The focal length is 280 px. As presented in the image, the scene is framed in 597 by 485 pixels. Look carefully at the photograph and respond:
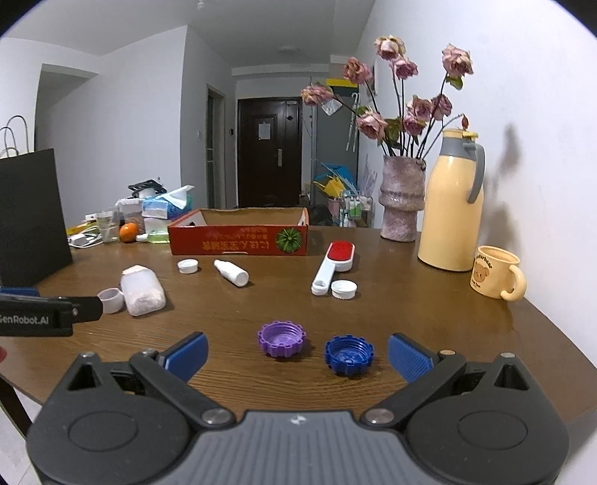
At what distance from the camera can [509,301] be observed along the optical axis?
400 millimetres

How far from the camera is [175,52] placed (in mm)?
2176

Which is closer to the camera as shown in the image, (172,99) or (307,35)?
(172,99)

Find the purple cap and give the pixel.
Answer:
(281,338)

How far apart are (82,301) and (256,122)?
16.682 ft

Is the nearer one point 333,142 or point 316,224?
point 316,224

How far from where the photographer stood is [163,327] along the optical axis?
349 mm

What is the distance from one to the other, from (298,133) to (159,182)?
2.75 meters

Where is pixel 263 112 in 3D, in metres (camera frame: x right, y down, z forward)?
(-0.636, -2.796, 4.369)

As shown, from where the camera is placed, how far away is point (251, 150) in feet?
15.27

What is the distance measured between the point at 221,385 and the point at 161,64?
11.411ft

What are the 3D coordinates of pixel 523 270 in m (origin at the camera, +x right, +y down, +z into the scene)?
(0.532, 0.003, 0.502)

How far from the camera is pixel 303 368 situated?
0.29 m

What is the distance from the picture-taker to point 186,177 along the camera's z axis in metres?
2.90

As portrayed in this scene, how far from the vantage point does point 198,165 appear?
3228 millimetres

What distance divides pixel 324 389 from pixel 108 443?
247 millimetres

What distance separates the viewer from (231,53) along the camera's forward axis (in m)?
3.21

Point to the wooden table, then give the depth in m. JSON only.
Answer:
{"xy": [485, 328], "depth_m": 0.346}

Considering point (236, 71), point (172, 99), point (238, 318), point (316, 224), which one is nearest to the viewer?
point (238, 318)

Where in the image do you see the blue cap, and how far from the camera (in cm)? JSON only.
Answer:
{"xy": [349, 354], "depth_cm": 29.7}
